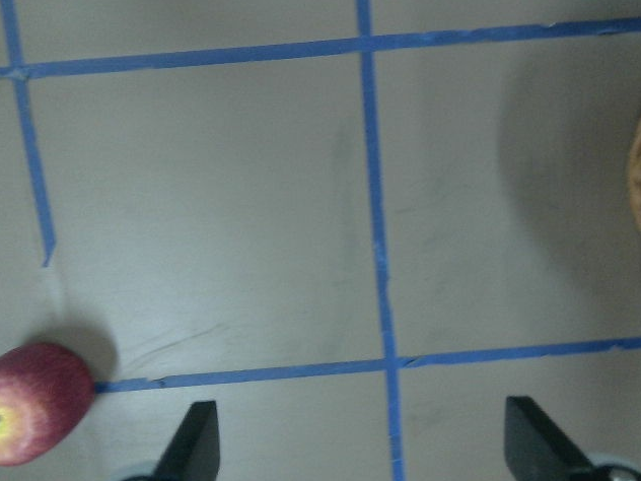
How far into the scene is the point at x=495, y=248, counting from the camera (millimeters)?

Looks like 349 millimeters.

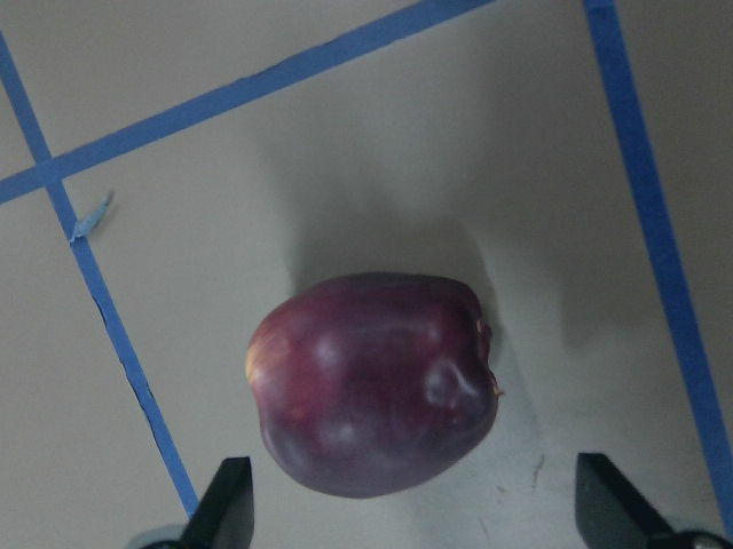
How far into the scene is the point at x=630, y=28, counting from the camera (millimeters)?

Looks like 180 millimeters.

